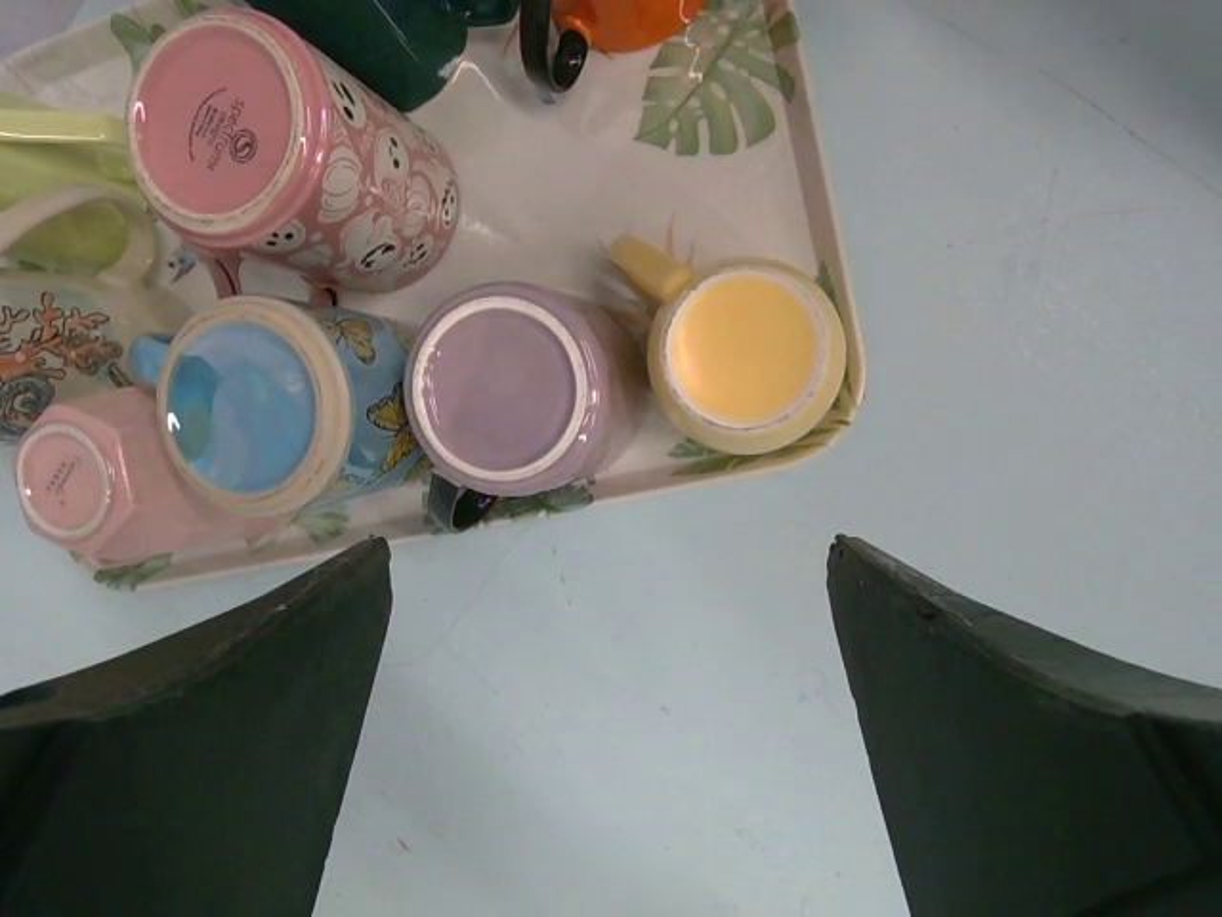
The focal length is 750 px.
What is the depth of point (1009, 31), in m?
0.322
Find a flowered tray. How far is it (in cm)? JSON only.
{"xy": [680, 144], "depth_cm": 35.0}
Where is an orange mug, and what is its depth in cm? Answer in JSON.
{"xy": [613, 37], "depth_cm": 34.1}
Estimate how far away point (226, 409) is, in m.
0.275
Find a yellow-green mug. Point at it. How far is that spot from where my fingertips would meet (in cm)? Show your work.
Where the fingertips would meet: pixel (608, 552), depth ~ 14.9 cm
Yellow-green mug: pixel (749, 348), depth ~ 25.1 cm
Forward = object depth - fingertip depth = 25.1 - 14.9 = 10.2 cm
Right of the fingertips ~ 4.6 cm
Down from the fingertips ~ -5.6 cm
Distance = sqrt(forward**2 + right**2 + down**2) = sqrt(10.2**2 + 4.6**2 + (-5.6)**2) = 12.5 cm
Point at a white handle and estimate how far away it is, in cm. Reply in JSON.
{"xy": [27, 214], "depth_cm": 33.3}
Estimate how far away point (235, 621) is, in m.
0.100
